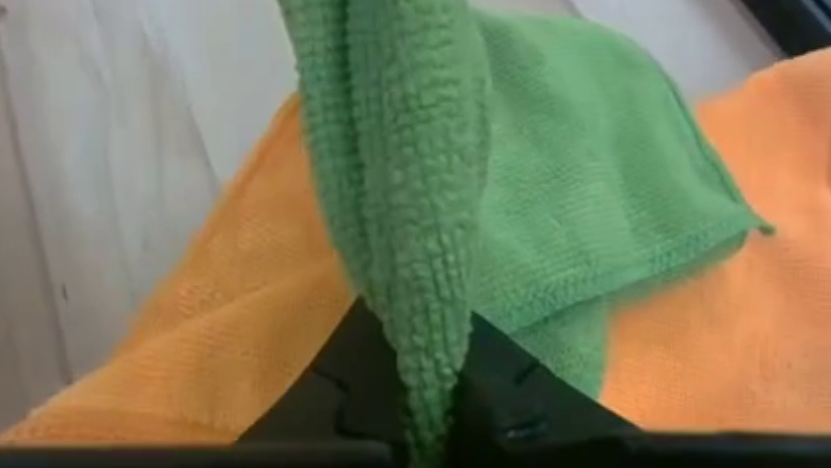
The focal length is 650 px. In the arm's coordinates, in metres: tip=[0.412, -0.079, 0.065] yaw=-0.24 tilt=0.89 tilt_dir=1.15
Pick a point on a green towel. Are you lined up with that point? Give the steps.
Green towel: at (393, 116)
Where the gripper would land, going straight down: (398, 307)
Error right in the picture: about -0.012 m
Error up in the picture: about 0.010 m
Picture right, in the arm's axes = (cos(yaw), sin(yaw)) = (cos(-0.24), sin(-0.24)) = (0.971, -0.238)
Picture up, in the arm's axes = (-sin(yaw), cos(yaw)) = (0.238, 0.971)
Move = error right * picture right + error up * picture up = -0.012 * (0.971, -0.238) + 0.010 * (0.238, 0.971) = (-0.009, 0.013) m
New position = tip + move = (0.412, -0.079) + (-0.009, 0.013) = (0.403, -0.066) m
Length of the move = sqrt((-0.009)^2 + 0.013^2) = 0.016 m
Lined up (within 0.02 m)? 0.016 < 0.02, so yes
